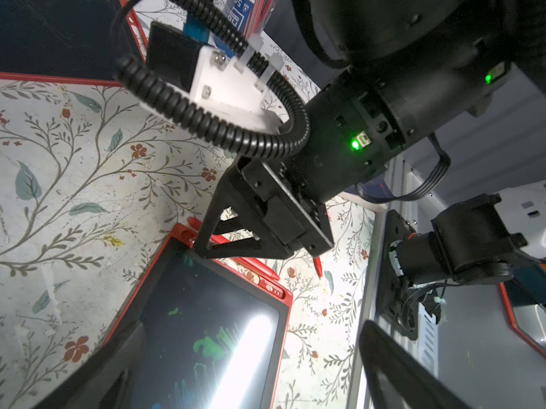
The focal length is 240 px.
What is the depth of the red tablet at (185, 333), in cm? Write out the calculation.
Real size: about 14.4 cm
Edge pixels: (129, 298), (274, 388)
Apparent size = sqrt((274 - 129)^2 + (388 - 298)^2) = 171 px
Distance from the camera = focal length * real size / apparent size = 240 * 14.4 / 171 = 20.2 cm
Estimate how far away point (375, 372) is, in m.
0.083
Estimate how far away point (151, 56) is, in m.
0.126
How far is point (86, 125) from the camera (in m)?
0.224
